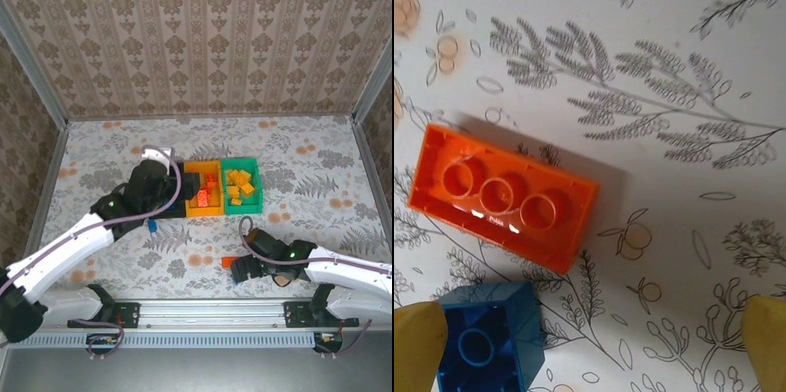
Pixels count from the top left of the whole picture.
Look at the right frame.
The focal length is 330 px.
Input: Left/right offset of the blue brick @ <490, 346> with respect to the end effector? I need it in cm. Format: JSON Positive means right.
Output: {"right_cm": -3.3}
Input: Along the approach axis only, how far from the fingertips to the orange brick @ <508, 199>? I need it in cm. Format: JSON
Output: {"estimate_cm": 3.6}
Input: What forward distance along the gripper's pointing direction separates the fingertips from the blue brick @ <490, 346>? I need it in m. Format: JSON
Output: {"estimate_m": 0.005}
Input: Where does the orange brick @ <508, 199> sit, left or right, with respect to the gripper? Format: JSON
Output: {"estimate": "left"}
